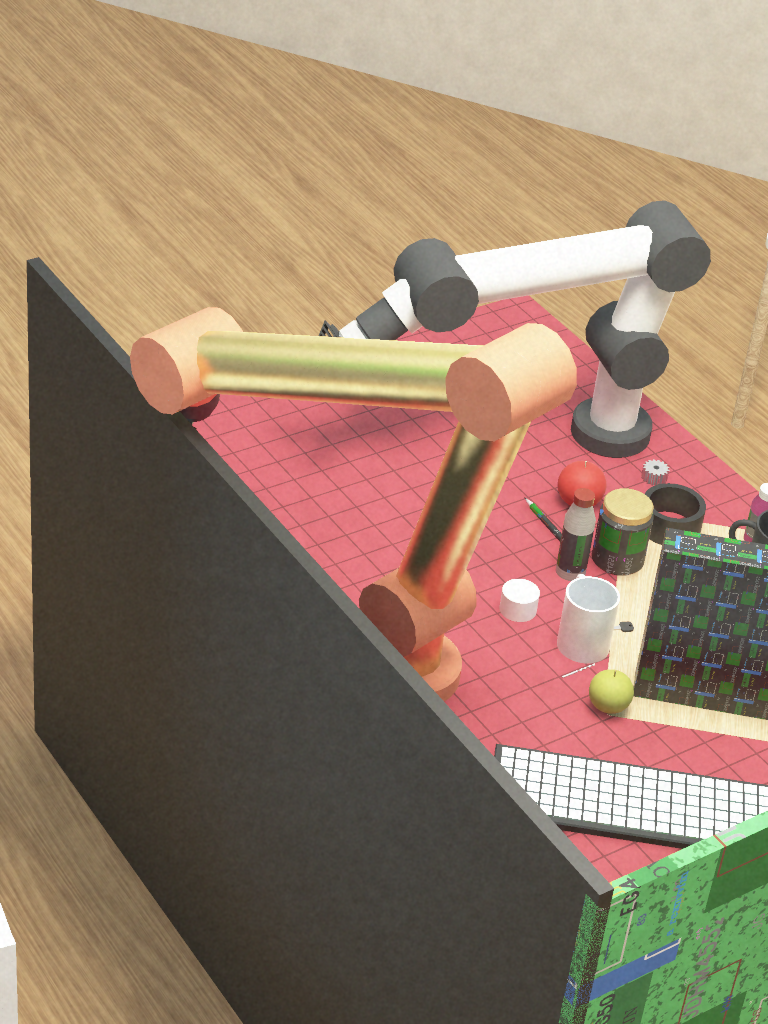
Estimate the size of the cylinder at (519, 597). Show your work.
Physical span ≈ 6.3 cm
Edge pixels: (515, 621), (523, 579)
Apparent span = √((523 - 515)² + (621 - 579)²) = 43 px
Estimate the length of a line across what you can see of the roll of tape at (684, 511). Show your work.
Physical span ≈ 8.1 cm
Edge pixels: (653, 514), (705, 510)
Apparent span = √((705 - 653)² + (514 - 510)²) = 52 px
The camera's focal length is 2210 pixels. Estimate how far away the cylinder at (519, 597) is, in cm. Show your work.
Distance from the camera = focal length · physical span / apparent span = 2210 · 6.3 / 43 = 323.8 cm
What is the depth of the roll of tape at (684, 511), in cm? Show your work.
Distance from the camera = focal length · physical span / apparent span = 2210 · 8.1 / 52 = 344.2 cm
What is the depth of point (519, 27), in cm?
556.9
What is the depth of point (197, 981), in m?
3.413
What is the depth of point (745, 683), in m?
3.009
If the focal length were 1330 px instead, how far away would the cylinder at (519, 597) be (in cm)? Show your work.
Distance from the camera = focal length · physical span / apparent span = 1330 · 6.3 / 43 = 194.9 cm
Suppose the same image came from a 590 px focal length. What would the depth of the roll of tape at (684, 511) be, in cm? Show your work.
Distance from the camera = focal length · physical span / apparent span = 590 · 8.1 / 52 = 91.9 cm
